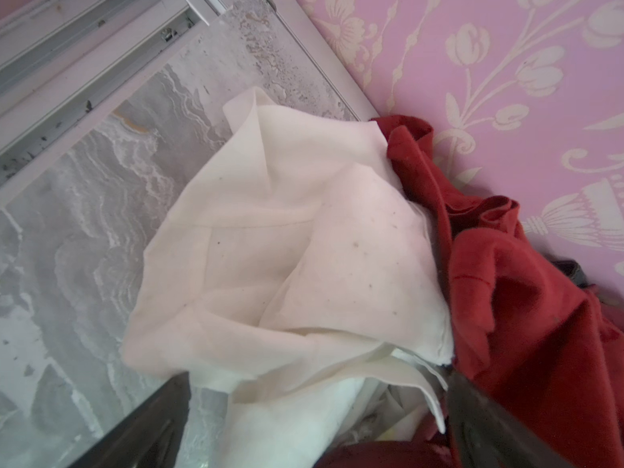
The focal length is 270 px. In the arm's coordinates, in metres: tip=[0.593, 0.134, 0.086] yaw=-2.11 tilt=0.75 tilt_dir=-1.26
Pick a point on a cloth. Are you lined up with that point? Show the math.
Cloth: at (325, 305)
Going straight down, the gripper lands at: (309, 386)
Gap right in the image ≈ 0.005 m
Gap up in the image ≈ 0.027 m
Image right, in the arm's axes = (cos(yaw), sin(yaw)) = (cos(-2.11), sin(-2.11)) = (-0.513, -0.858)
Image up, in the arm's axes = (-sin(yaw), cos(yaw)) = (0.858, -0.513)
Move = gap right × image right + gap up × image up = 0.005 × (-0.513, -0.858) + 0.027 × (0.858, -0.513) = (0.021, -0.018) m
Goal = tip + move = (0.593, 0.134) + (0.021, -0.018) = (0.614, 0.116) m
Distance to move = √(0.021² + (-0.018)²) = 0.028 m
Lined up (within 0.02 m)? 0.028 ≥ 0.02, so no
